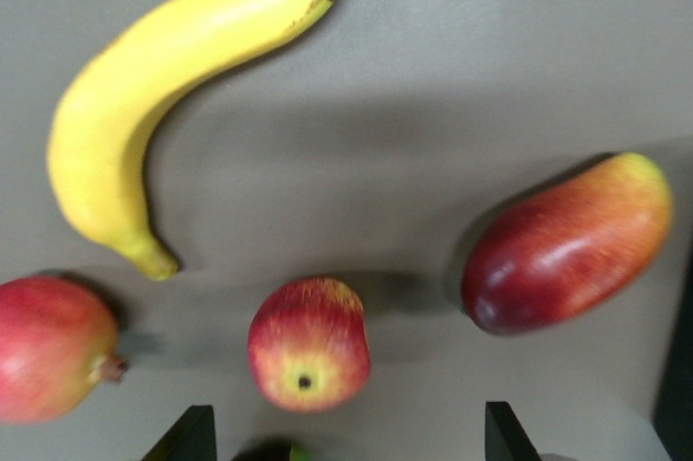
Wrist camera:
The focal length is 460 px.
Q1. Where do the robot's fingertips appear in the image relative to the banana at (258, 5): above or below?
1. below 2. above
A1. 1. below

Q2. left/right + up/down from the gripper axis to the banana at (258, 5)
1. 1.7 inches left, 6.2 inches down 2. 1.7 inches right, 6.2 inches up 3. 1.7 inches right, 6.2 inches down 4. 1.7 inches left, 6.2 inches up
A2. 4. 1.7 inches left, 6.2 inches up

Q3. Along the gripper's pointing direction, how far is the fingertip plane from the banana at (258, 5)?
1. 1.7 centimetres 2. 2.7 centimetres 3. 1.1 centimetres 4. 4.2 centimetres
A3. 4. 4.2 centimetres

